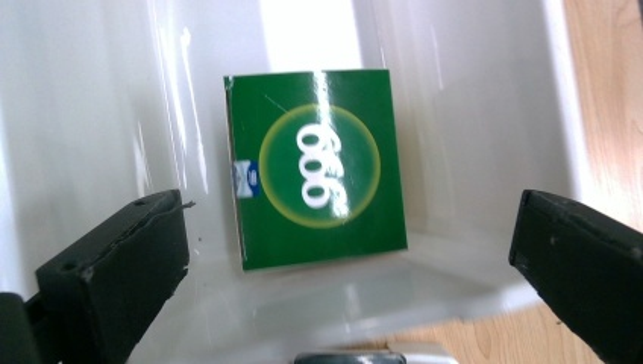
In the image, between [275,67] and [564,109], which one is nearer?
[275,67]

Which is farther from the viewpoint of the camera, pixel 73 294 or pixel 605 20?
pixel 605 20

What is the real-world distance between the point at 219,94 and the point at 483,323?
248 mm

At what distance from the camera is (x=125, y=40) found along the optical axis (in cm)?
21.2

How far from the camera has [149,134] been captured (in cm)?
21.2

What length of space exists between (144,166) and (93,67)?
70 millimetres

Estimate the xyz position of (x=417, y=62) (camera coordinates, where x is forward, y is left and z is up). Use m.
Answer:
(0.237, -0.070, 0.086)

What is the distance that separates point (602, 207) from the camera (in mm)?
257

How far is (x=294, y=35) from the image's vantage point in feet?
0.74

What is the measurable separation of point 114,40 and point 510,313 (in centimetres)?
33.5

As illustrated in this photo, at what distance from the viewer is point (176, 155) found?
21.3 cm

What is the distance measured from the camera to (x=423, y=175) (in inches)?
9.46

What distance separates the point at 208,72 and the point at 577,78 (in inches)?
11.01

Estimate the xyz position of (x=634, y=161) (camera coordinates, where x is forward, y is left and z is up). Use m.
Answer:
(0.263, -0.252, 0.016)

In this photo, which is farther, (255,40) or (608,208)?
(608,208)

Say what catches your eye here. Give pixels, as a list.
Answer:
- green box [314,166]

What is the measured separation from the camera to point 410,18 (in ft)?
0.78

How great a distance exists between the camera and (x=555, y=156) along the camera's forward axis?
25.3 centimetres
